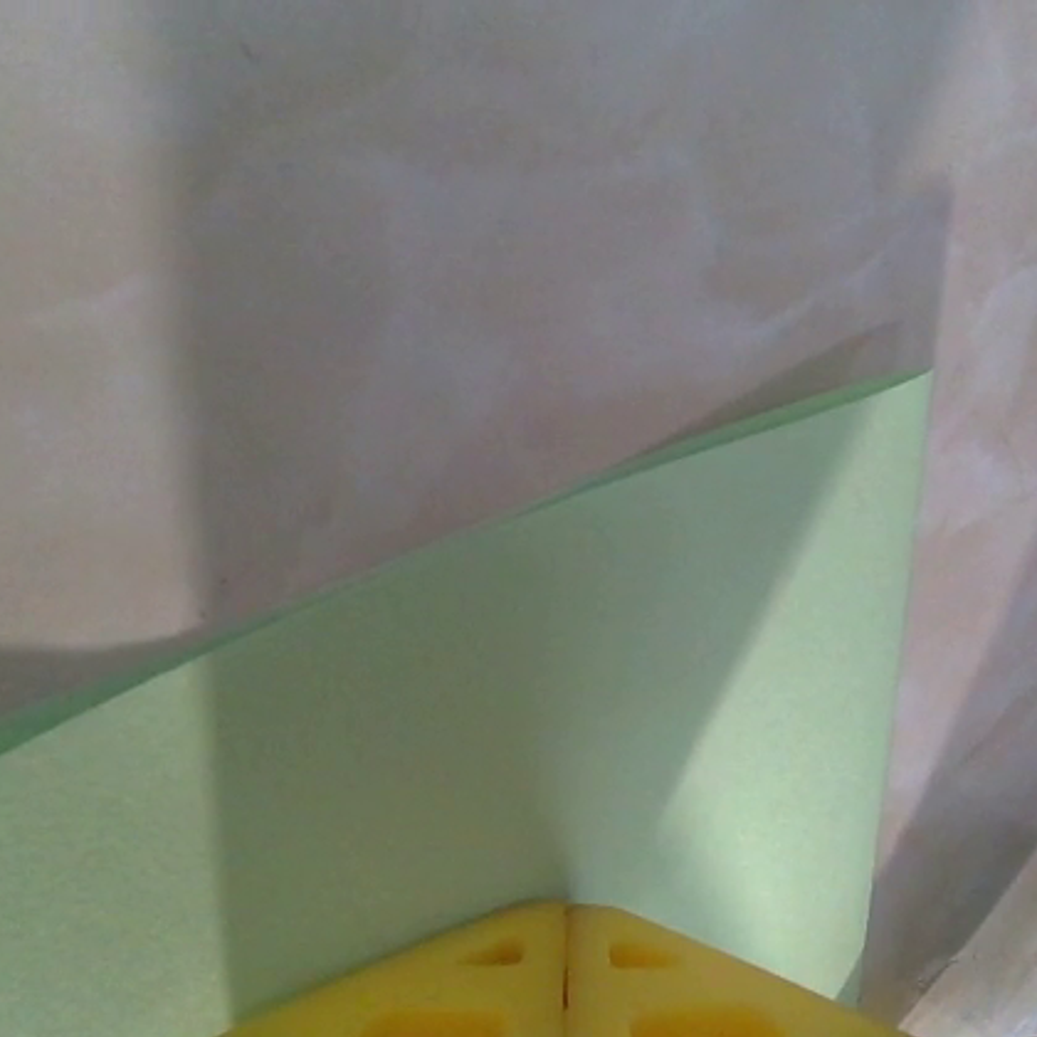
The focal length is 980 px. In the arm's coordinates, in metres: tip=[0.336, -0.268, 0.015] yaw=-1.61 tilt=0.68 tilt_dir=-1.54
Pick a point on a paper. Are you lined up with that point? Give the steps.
Paper: pixel (613, 697)
Spot straight below the gripper: (561, 952)
Offset right in the image ≈ 0.004 m
Offset up in the image ≈ 0.027 m
Image right, in the arm's axes = (cos(yaw), sin(yaw)) = (cos(-1.61), sin(-1.61)) = (-0.039, -0.999)
Image up, in the arm's axes = (-sin(yaw), cos(yaw)) = (0.999, -0.039)
Move = offset right · image right + offset up · image up = 0.004 · (-0.039, -0.999) + 0.027 · (0.999, -0.039) = (0.027, -0.005) m
New position = tip + move = (0.336, -0.268) + (0.027, -0.005) = (0.363, -0.273) m
Distance to move = √(0.027² + (-0.005)²) = 0.027 m
Lined up (within 0.02 m)? 0.027 ≥ 0.02, so no
